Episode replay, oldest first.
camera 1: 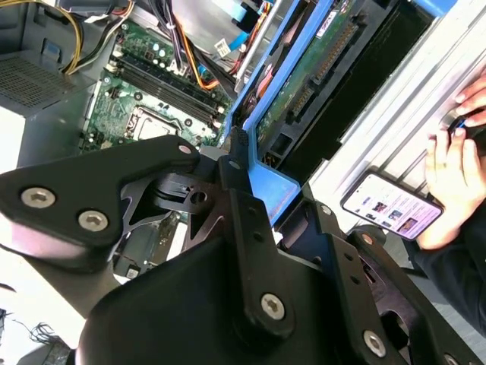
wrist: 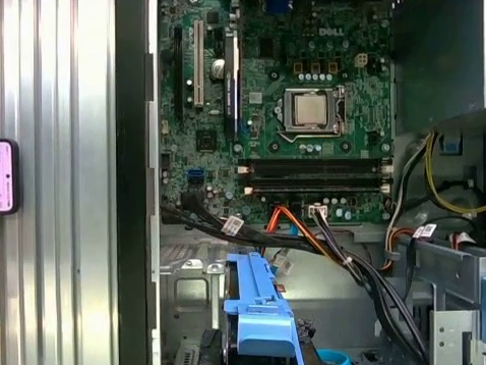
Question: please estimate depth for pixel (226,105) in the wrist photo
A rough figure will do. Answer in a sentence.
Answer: The picture puts pixel (226,105) in the wrist photo at a depth of 35 centimetres.

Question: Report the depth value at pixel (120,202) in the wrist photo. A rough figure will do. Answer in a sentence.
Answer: Pixel (120,202) in the wrist photo sits 26 centimetres from the camera.

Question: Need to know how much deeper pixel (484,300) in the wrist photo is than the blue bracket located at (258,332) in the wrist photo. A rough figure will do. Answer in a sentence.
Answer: The front-to-back separation from the blue bracket located at (258,332) in the wrist photo back to pixel (484,300) in the wrist photo is 16 centimetres.

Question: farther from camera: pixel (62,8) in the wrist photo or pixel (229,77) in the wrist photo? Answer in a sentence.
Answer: Of pixel (62,8) in the wrist photo and pixel (229,77) in the wrist photo, the one sitting further away is pixel (62,8) in the wrist photo.

